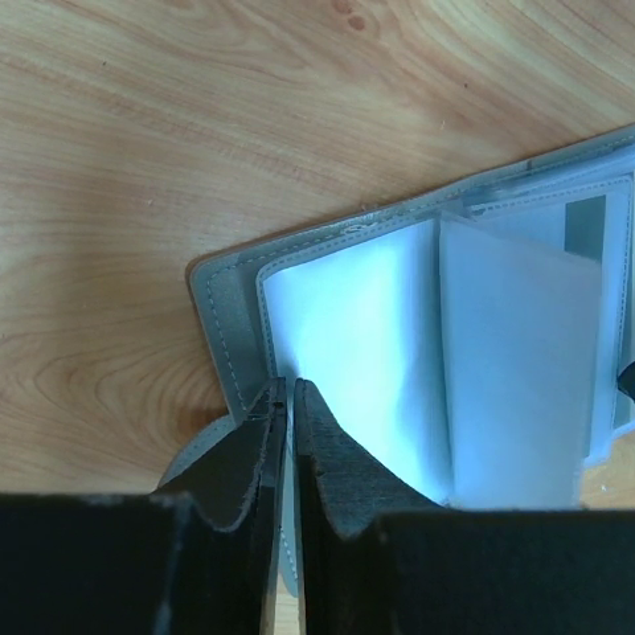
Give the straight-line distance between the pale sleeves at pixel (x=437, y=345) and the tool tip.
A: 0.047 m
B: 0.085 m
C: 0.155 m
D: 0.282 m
A

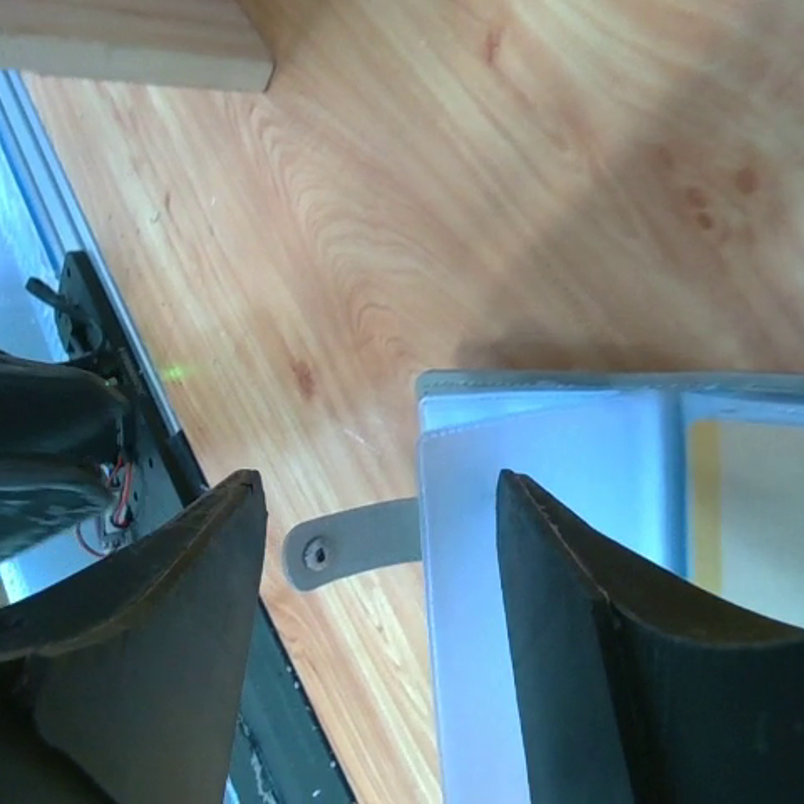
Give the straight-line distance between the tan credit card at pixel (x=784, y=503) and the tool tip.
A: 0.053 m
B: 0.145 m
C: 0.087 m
C

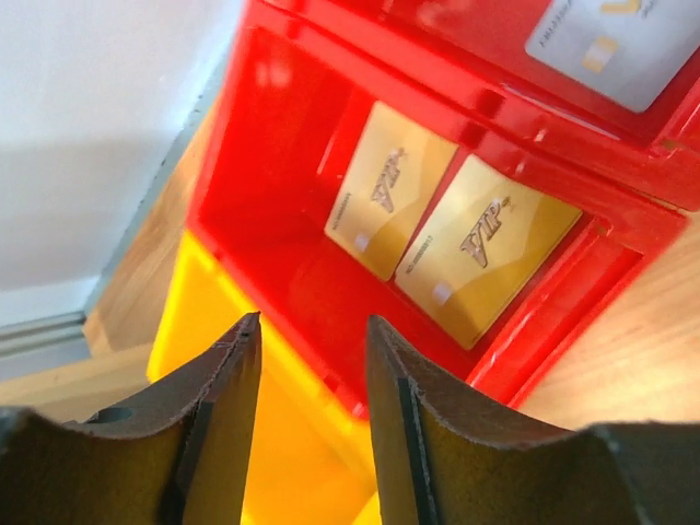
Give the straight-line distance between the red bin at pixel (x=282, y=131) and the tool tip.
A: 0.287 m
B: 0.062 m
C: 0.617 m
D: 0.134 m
D

